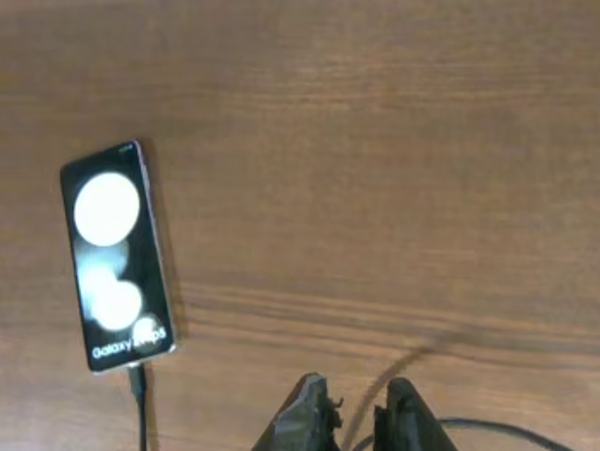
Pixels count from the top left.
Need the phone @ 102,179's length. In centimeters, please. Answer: 16.3
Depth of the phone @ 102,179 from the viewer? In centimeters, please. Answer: 43.2
